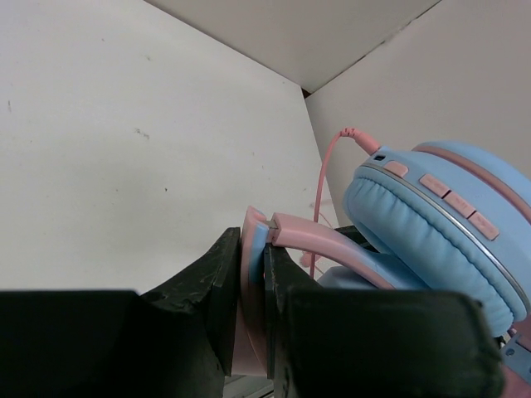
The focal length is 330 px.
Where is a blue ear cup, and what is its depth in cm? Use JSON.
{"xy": [406, 225], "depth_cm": 11.3}
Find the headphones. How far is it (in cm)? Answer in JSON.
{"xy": [441, 206], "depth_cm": 10.9}
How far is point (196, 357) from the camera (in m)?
0.06
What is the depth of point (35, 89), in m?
0.43
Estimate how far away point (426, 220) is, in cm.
11.1
